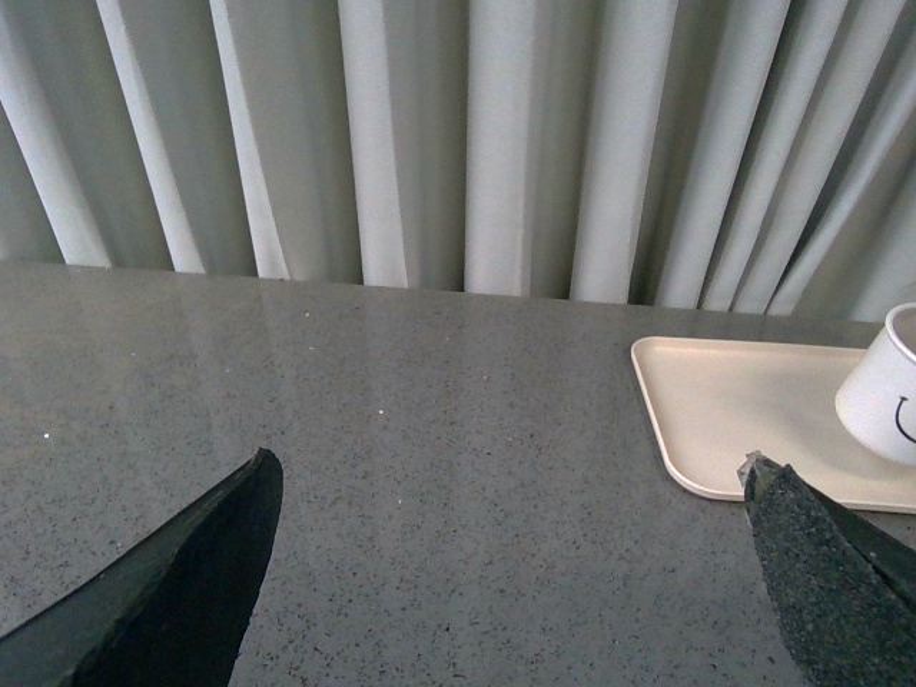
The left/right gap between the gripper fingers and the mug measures 0.277 meters to the right.
